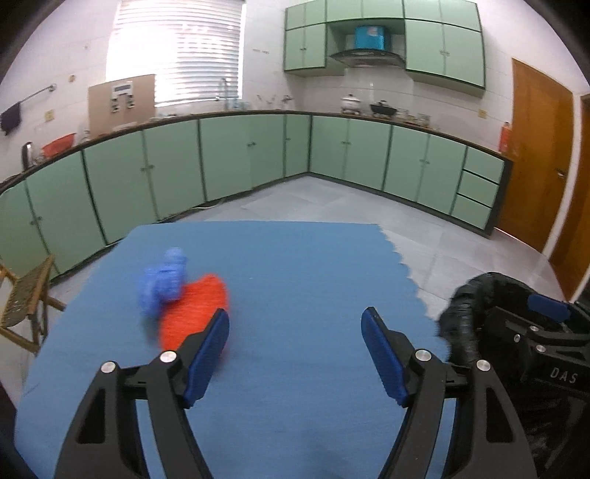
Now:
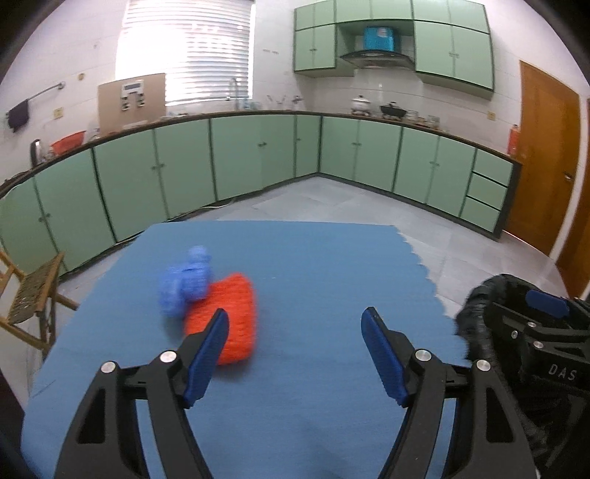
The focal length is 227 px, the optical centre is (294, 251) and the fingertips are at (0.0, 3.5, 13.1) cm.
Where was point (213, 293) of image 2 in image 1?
[186, 294]
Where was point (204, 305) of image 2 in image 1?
[177, 306]
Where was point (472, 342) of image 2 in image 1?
[455, 344]
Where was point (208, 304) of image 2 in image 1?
[182, 305]
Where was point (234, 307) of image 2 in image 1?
[206, 308]
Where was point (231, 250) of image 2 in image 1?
[210, 251]
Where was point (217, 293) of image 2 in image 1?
[191, 293]
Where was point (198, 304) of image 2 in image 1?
[173, 305]
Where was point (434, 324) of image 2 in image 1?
[415, 325]
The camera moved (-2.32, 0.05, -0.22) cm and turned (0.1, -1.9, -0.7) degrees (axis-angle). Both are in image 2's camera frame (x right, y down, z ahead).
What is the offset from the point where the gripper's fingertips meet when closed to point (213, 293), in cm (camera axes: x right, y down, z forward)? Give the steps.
Same point in image 1: (186, 294)
Lens distortion: too large to triangulate
Depth ≈ 24.1 cm
Right of the camera ≈ -9.2 cm
Down from the camera ≈ 4.8 cm
Offset = (right, down, depth) − fingertips = (-9.2, 4.8, 24.1) − (0.0, 3.5, 13.1) = (-9.2, 1.3, 11.0) cm
Between the fingers? no
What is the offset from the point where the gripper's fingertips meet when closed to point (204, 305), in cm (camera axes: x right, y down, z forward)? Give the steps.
Same point in image 1: (177, 306)
Lens distortion: too large to triangulate
Depth ≈ 22.6 cm
Right of the camera ≈ -9.7 cm
Down from the camera ≈ 5.8 cm
Offset = (right, down, depth) − fingertips = (-9.7, 5.8, 22.6) − (0.0, 3.5, 13.1) = (-9.7, 2.3, 9.5) cm
Between the fingers? no
